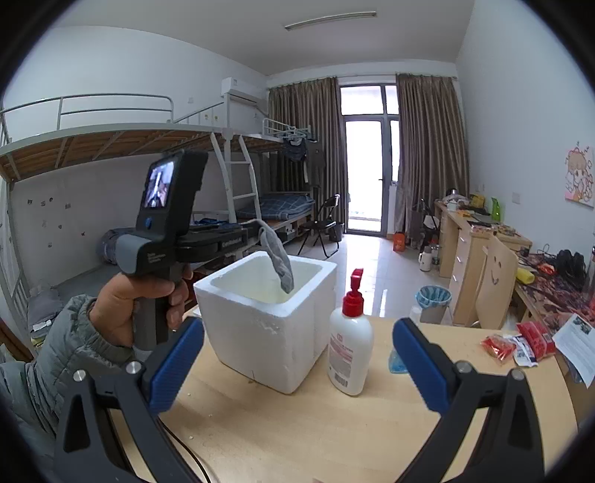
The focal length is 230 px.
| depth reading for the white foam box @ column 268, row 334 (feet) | 1 |
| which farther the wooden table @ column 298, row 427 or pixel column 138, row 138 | pixel column 138, row 138 |
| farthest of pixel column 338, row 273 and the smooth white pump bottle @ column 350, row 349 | pixel column 338, row 273 |
